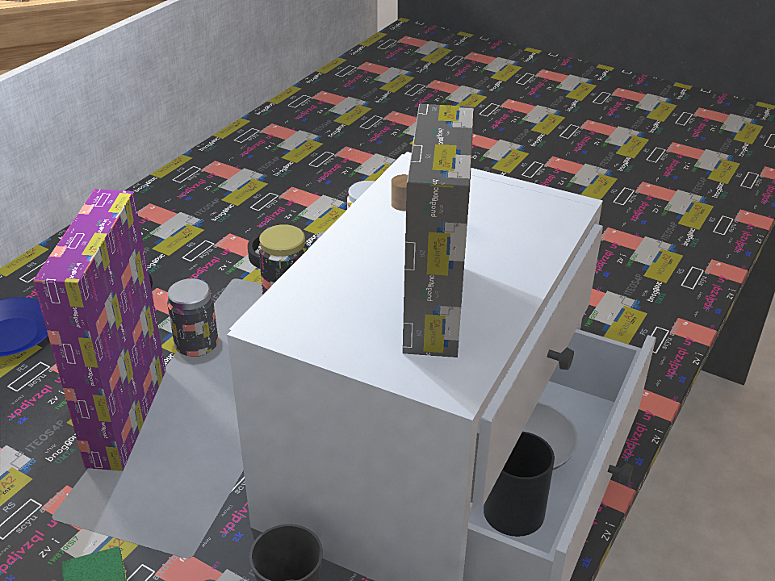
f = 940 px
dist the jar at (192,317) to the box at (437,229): 2.1ft
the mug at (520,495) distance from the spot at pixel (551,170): 3.2ft
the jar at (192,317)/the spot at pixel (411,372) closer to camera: the spot at pixel (411,372)
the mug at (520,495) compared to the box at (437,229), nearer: the box
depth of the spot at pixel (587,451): 4.3ft
